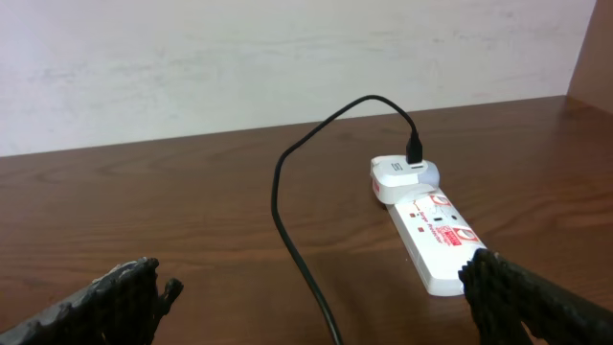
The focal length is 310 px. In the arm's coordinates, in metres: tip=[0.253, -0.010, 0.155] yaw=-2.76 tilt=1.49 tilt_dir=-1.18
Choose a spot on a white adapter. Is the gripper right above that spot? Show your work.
White adapter: at (442, 241)
Going straight down, the gripper lands: below the picture
Offset right in the picture ≈ 0.115 m
Offset up in the picture ≈ 0.156 m
Picture right, in the arm's axes = (cos(yaw), sin(yaw)) = (cos(-2.76), sin(-2.76)) = (-0.928, -0.372)
Picture up, in the arm's axes = (-sin(yaw), cos(yaw)) = (0.372, -0.928)
Move = offset right × picture right + offset up × picture up = 0.115 × (-0.928, -0.372) + 0.156 × (0.372, -0.928) = (-0.049, -0.188) m
Target = tip + move = (0.253, -0.010) + (-0.049, -0.188) = (0.204, -0.198) m
Distance to move = √((-0.049)² + (-0.188)²) = 0.194 m
Lined up (within 0.02 m)? 0.194 ≥ 0.02, so no
